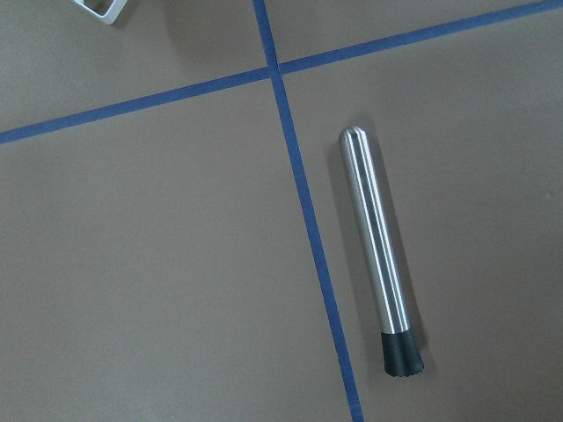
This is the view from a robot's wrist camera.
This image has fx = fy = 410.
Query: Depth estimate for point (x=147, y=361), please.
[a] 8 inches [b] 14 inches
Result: b
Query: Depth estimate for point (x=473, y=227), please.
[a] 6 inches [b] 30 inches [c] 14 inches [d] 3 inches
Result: c
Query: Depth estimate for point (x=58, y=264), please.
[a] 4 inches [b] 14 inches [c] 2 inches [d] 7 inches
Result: b
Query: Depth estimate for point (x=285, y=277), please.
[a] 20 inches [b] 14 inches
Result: b
